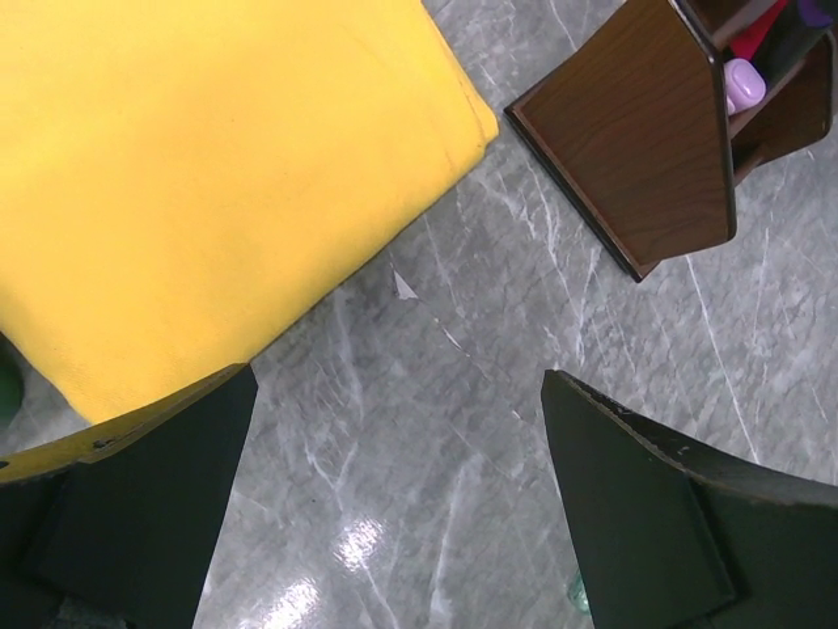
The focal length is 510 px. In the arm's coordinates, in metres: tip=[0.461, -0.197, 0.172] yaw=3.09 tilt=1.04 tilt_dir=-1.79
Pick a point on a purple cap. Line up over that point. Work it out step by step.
Purple cap: pixel (743, 81)
Where the gripper would land: (338, 383)
Offset right in the image ≈ 0.161 m
Offset up in the image ≈ 0.134 m
Image right, in the arm's axes = (cos(yaw), sin(yaw)) = (cos(3.09), sin(3.09)) = (-0.999, 0.052)
Image up, in the arm's axes = (-sin(yaw), cos(yaw)) = (-0.052, -0.999)
Move = offset right * image right + offset up * image up = 0.161 * (-0.999, 0.052) + 0.134 * (-0.052, -0.999) = (-0.168, -0.125) m
Goal = tip + move = (0.461, -0.197) + (-0.168, -0.125) = (0.293, -0.322) m
Distance to move = sqrt((-0.168)^2 + (-0.125)^2) = 0.209 m
Lined up to begin with (within 0.02 m)? 0.209 >= 0.02, so no
